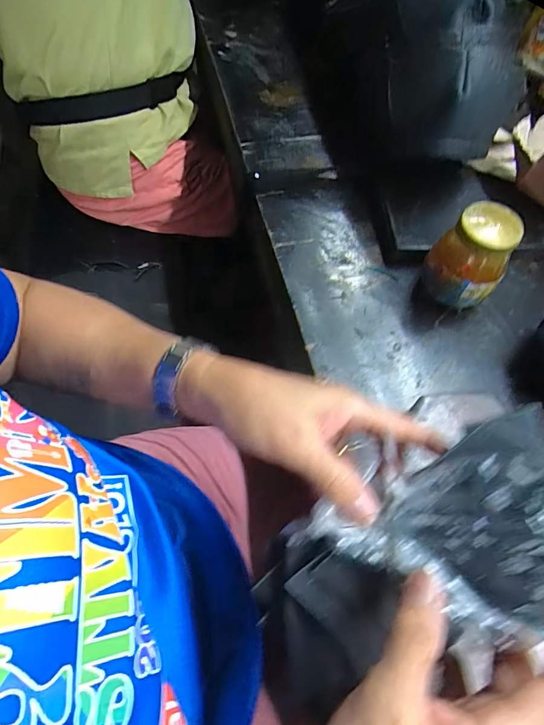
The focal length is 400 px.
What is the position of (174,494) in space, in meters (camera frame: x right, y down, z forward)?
(-0.083, 0.112, 0.339)

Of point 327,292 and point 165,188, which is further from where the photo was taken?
point 165,188

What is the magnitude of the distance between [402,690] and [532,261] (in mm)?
441

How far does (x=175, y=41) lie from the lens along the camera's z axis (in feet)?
1.760

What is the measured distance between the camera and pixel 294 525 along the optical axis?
236mm

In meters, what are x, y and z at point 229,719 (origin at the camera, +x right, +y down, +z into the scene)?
(-0.031, 0.257, 0.288)

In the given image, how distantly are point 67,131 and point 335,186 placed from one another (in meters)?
0.424

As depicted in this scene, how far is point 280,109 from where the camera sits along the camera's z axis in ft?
1.781

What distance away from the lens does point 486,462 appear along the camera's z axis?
0.702 ft

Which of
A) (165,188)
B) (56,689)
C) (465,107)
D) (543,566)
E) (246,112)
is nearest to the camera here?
(56,689)

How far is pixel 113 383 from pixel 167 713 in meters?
0.191

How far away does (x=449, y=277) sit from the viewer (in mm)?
376

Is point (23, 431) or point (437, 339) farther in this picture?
point (437, 339)

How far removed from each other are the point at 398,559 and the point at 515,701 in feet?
0.225

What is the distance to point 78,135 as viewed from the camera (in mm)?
597

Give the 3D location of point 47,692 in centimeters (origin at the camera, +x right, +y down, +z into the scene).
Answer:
(-8.6, 12.6, 15.3)

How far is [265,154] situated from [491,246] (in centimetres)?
29.6

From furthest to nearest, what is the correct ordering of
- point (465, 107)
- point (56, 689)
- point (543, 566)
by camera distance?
point (465, 107)
point (543, 566)
point (56, 689)

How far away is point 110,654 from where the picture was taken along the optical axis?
0.585 ft

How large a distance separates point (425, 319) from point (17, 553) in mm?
377

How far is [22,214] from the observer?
4.586ft

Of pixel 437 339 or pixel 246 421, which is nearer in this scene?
pixel 246 421

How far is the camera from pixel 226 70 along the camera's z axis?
2.020 feet
